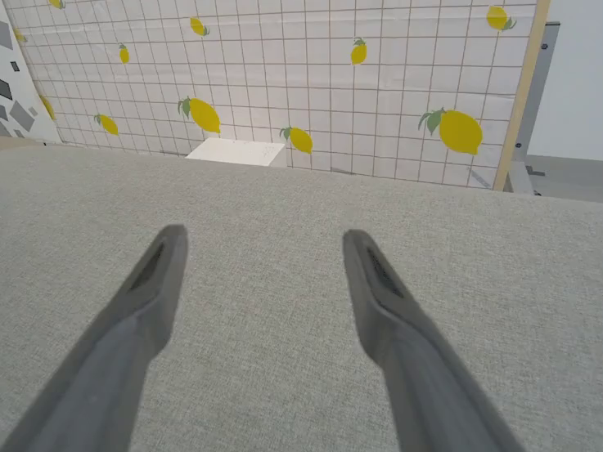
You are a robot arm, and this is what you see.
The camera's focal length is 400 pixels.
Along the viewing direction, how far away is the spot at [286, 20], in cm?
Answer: 79.3 cm.
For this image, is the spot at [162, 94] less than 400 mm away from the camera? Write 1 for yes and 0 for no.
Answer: 0
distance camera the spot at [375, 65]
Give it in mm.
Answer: 800 mm.
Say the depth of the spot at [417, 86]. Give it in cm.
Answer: 79.8 cm.
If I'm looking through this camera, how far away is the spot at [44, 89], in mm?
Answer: 1105 mm.
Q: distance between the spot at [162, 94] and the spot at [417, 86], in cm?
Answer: 61.3 cm.
